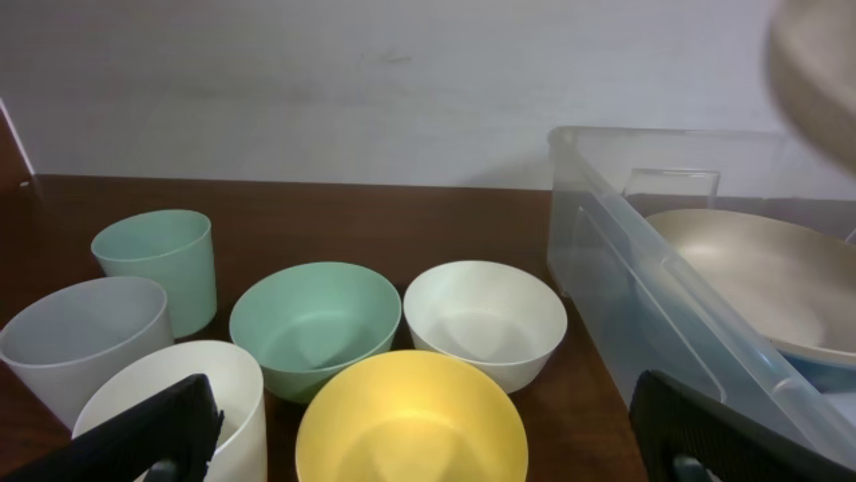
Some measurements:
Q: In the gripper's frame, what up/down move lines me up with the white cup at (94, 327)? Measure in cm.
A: The gripper's vertical error to the white cup at (94, 327), expressed in its own frame, is 9.8 centimeters down.
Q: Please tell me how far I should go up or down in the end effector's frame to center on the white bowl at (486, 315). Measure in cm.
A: The up/down move of the end effector in its own frame that lines it up with the white bowl at (486, 315) is 15.1 centimeters down.
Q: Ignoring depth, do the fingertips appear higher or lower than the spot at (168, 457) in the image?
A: The fingertips are higher in the image.
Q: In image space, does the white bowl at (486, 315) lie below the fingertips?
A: No.
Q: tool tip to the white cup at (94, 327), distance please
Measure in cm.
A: Around 28.0 centimeters, I'd say.
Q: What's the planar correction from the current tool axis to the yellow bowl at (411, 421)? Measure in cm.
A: Go 1.1 centimeters to the left and 15.7 centimeters down.
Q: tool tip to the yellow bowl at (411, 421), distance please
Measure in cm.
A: Around 20.5 centimeters, I'd say.
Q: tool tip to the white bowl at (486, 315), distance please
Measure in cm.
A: Around 29.0 centimeters, I'd say.
